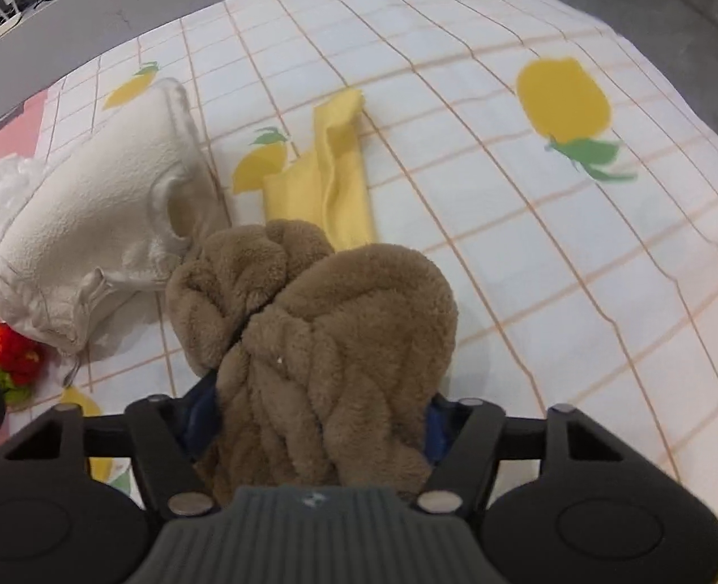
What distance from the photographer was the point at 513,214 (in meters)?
0.202

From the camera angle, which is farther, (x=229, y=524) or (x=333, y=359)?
(x=333, y=359)

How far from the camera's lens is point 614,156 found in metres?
0.215

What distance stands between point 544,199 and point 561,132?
58mm

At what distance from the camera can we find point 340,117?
22.1 cm

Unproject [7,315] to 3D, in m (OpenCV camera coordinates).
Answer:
(-0.171, 0.013, 0.155)

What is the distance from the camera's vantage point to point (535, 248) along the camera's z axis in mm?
193

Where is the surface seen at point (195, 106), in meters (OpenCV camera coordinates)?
(-0.116, -0.134, 0.270)

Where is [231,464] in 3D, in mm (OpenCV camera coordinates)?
(-32, 45, 101)

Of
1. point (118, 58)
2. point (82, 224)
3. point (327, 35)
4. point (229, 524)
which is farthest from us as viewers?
point (118, 58)

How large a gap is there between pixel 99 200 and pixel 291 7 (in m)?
0.288

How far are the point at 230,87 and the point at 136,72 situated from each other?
0.412ft

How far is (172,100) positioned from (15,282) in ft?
0.366

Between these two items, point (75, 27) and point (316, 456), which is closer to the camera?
point (316, 456)

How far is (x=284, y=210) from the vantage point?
21.6 centimetres

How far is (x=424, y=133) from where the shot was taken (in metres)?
0.232

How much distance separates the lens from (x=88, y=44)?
1108 mm

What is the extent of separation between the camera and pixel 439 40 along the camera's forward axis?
27.6 centimetres

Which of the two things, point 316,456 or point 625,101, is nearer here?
point 316,456

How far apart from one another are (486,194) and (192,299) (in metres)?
0.158

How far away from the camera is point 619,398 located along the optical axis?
0.515 ft

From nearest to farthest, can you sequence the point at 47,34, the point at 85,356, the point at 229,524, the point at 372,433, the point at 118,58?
the point at 229,524 → the point at 372,433 → the point at 85,356 → the point at 118,58 → the point at 47,34
